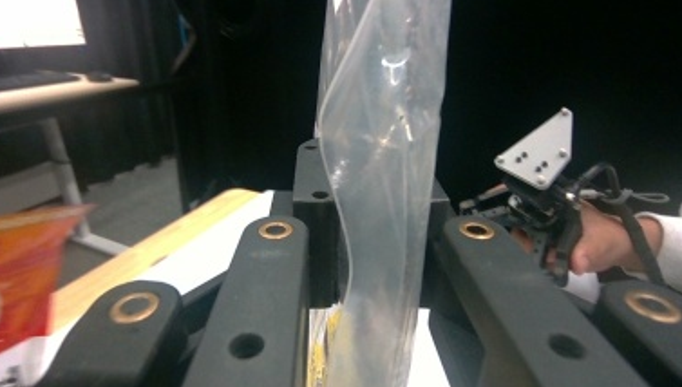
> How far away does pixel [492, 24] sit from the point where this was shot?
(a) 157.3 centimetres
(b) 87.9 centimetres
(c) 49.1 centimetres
(b) 87.9 centimetres
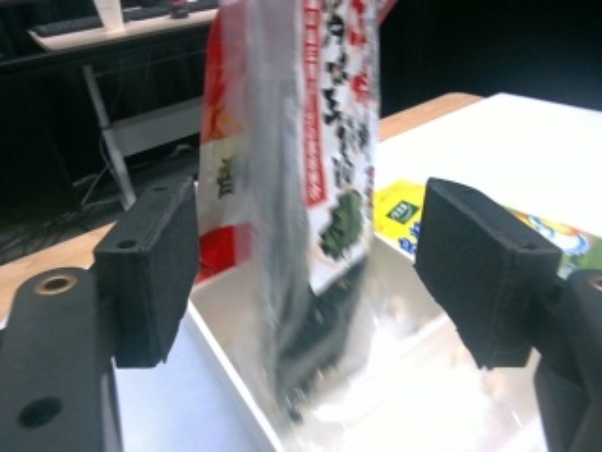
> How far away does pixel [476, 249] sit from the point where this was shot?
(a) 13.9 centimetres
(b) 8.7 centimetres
(b) 8.7 centimetres
